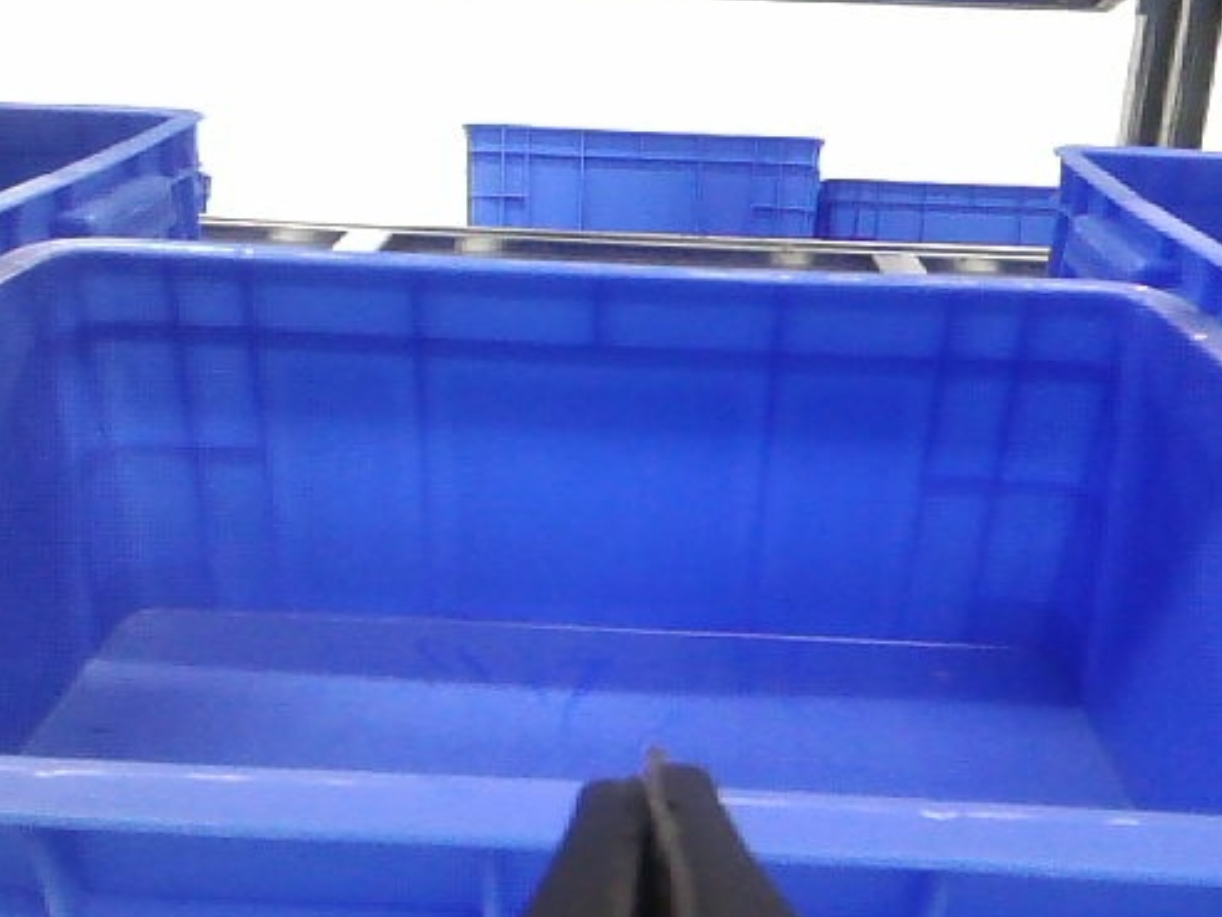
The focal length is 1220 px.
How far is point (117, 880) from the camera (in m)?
0.197
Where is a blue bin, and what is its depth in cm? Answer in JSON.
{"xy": [577, 180], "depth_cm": 149.5}
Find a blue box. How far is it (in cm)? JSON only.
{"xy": [925, 212], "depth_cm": 180.5}
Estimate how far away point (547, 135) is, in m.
1.486
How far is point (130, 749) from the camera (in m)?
0.447
